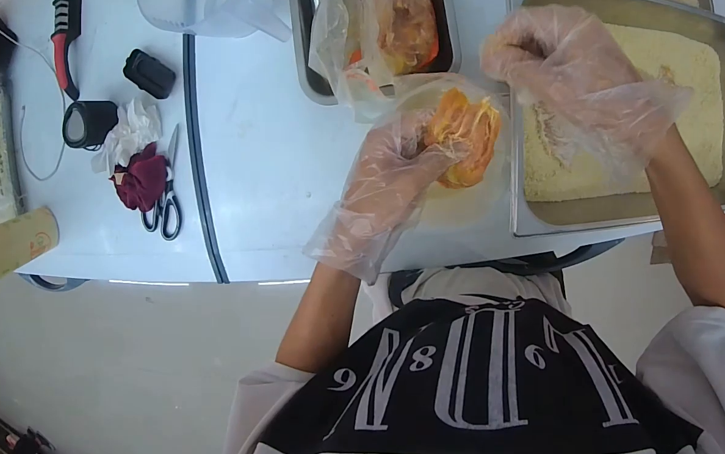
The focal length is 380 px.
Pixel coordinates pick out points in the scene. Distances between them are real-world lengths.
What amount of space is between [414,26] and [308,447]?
470 mm

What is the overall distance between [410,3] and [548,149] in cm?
28.6

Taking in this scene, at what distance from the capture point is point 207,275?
0.625 m

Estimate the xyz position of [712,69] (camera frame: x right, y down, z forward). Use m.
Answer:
(0.656, -0.281, 0.426)

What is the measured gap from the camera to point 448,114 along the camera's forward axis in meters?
0.287

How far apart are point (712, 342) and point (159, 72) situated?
31.23 inches

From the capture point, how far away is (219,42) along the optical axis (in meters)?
0.513

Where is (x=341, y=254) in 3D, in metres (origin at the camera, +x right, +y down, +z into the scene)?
(-0.018, 0.024, 0.321)

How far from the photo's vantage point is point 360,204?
1.038ft

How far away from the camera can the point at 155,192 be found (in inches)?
22.12

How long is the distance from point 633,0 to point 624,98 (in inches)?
12.86

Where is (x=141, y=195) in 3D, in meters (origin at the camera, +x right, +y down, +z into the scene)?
(-0.376, -0.039, 0.551)

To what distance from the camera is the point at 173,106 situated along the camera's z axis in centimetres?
54.0

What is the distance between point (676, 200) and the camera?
8.44 inches

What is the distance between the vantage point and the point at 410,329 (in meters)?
0.398

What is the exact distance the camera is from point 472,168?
1.014 feet
